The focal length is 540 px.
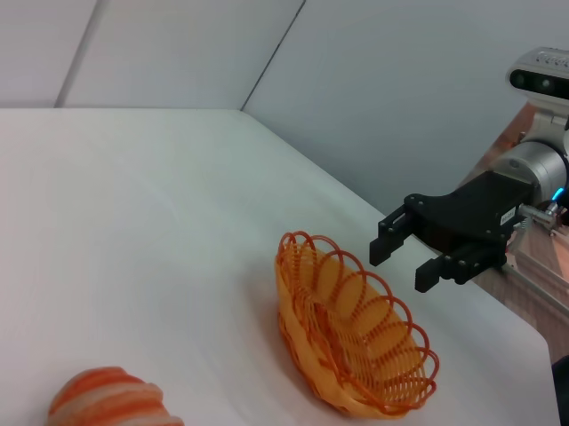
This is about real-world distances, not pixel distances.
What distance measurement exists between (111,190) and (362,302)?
24.4 cm

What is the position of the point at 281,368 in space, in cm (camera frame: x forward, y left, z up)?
(40.4, -0.2, -11.5)

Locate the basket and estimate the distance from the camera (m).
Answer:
[350,334], 0.476 m

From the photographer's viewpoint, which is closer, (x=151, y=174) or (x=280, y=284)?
(x=280, y=284)

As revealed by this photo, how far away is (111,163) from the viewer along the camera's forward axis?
52.0 cm

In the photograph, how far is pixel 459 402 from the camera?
50.7 centimetres

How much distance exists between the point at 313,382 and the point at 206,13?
0.464m

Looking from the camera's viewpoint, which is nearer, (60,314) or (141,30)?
(60,314)

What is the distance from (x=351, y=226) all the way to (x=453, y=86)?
0.932ft

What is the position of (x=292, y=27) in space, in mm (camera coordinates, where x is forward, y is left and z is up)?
(869, -22, 301)

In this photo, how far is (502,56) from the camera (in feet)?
2.616

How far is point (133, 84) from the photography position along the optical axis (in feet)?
2.063

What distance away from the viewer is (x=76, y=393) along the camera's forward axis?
0.242 metres

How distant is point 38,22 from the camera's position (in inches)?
18.25

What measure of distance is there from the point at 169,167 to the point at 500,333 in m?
0.473

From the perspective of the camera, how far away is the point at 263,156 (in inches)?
30.81

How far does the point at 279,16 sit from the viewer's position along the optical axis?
0.814 m

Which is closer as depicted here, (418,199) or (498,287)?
(418,199)
